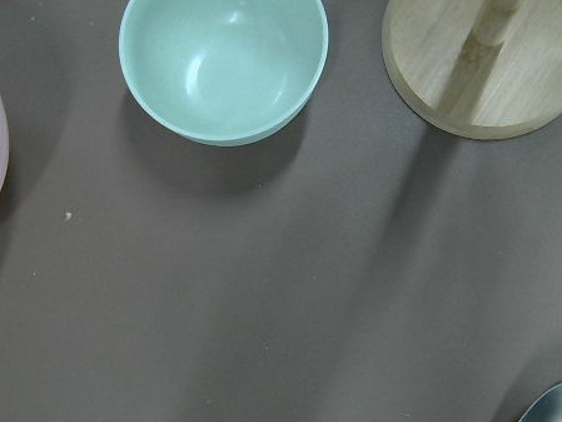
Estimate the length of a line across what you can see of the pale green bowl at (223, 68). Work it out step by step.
Physical size ≈ 12.7 cm
Edge pixels: (123, 70), (321, 70)
Size in the image = 321 - 123 = 198 px
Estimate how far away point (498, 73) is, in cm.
40.4
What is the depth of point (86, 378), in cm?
40.6
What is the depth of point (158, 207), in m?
0.417
